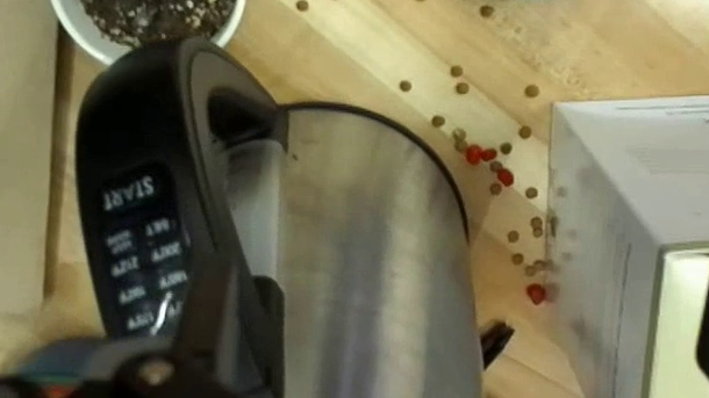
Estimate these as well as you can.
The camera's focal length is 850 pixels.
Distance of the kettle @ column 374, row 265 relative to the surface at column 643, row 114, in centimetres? 17 cm.
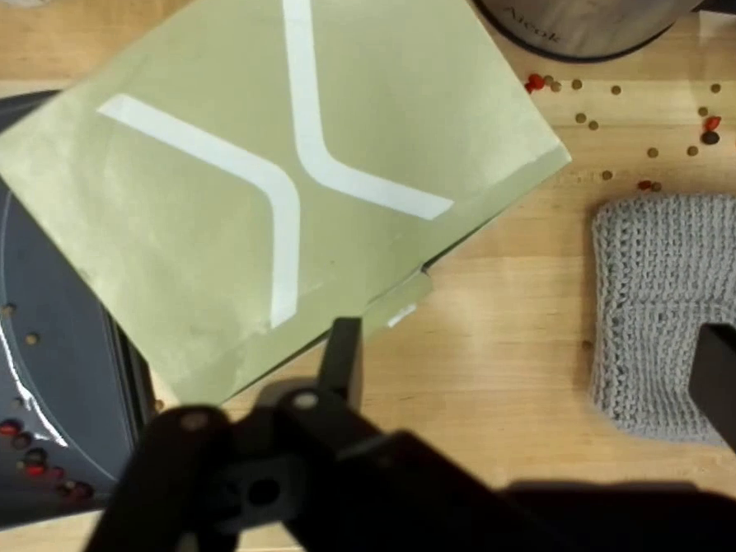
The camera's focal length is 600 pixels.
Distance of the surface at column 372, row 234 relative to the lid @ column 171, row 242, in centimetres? 7 cm.
